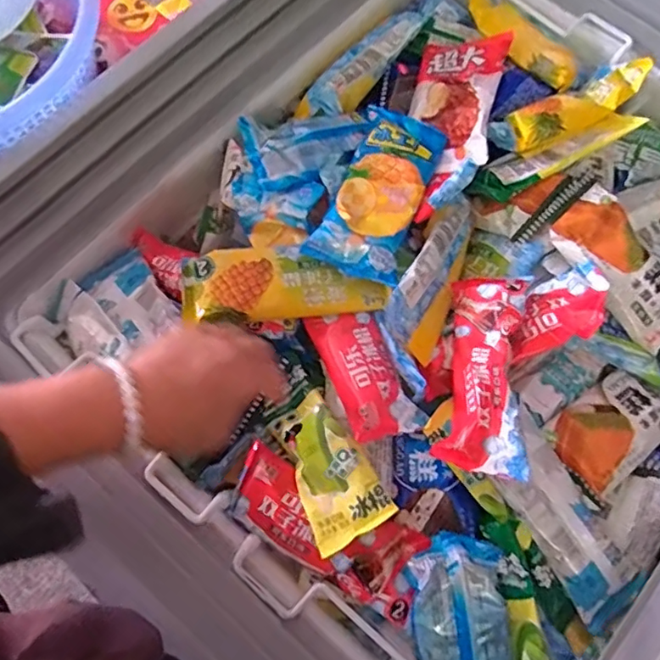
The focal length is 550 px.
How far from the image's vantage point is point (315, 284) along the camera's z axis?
0.505 metres

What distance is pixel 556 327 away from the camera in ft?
1.599

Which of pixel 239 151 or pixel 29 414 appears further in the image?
pixel 239 151

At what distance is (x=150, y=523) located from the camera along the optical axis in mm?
483

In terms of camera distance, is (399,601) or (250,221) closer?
(399,601)

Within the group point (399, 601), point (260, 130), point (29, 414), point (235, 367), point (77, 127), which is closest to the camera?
point (29, 414)

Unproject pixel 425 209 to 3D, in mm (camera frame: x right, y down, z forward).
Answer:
(92, -117, 536)

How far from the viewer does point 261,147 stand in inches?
21.42

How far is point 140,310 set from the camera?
53.2 cm

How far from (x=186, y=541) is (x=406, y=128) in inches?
17.63

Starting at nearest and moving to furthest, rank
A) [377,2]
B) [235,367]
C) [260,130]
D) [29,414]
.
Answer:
1. [29,414]
2. [235,367]
3. [260,130]
4. [377,2]

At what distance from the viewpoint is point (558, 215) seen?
21.05 inches

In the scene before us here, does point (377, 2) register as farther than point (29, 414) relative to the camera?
Yes

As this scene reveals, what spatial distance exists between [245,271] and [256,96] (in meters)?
0.217

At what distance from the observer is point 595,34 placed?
2.028ft

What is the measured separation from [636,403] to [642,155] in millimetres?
313

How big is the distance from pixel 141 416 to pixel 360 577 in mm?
234

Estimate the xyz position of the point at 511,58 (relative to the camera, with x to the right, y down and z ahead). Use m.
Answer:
(0.208, -0.312, 0.636)

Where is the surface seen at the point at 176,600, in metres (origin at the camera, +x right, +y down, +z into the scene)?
(-0.132, 0.232, 0.476)

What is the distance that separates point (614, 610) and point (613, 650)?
0.161 ft

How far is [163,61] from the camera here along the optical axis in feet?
1.726

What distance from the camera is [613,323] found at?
540 millimetres

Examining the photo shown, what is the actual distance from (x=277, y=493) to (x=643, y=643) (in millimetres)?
290
